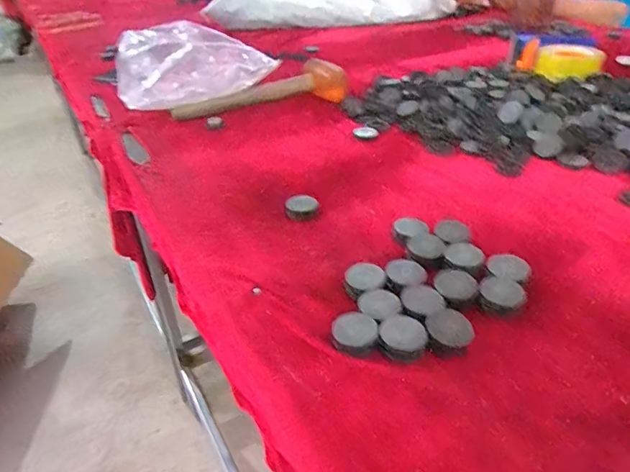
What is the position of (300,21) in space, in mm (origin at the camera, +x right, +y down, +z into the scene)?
(-38, -547, 1207)

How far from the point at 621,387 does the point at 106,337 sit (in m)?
1.41

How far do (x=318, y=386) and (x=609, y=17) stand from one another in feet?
4.56

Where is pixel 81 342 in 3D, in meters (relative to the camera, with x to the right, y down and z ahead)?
(-0.703, 0.319, 1.426)

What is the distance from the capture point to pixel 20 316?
4.942 ft

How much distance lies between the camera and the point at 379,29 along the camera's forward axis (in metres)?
1.27

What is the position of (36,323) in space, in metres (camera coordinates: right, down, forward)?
(-0.860, 0.270, 1.462)

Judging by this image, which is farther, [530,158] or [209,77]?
[209,77]

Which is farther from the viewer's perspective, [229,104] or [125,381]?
[125,381]

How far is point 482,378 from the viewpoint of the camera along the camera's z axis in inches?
12.54

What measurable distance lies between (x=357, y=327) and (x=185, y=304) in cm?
29.8

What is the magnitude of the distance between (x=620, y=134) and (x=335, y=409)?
21.00 inches

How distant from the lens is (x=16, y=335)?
1.41 m

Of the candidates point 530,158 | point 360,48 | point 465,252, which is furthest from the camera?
point 360,48

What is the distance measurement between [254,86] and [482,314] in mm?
577

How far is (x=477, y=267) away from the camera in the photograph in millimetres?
407

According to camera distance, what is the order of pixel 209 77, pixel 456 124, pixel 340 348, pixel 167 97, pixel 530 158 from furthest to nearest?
1. pixel 209 77
2. pixel 167 97
3. pixel 456 124
4. pixel 530 158
5. pixel 340 348

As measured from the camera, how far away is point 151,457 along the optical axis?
42.24 inches

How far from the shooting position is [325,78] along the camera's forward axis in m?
0.82

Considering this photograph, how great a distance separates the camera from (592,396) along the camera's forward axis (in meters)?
0.30

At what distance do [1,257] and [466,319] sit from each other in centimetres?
142.1

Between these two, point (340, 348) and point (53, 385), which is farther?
point (53, 385)

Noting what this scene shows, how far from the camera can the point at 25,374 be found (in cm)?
134.3
